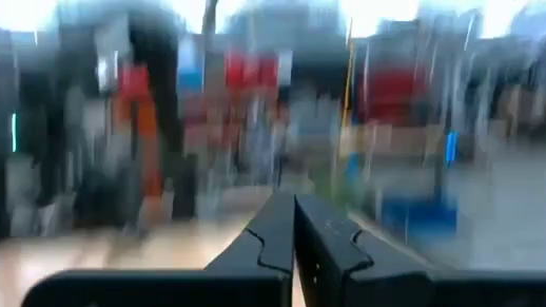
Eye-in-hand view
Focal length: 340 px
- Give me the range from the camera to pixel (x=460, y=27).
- About 3.59 m.
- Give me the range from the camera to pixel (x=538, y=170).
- About 3.97 m.
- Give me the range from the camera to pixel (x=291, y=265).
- About 0.06 m.
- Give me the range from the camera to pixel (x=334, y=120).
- About 2.47 m.
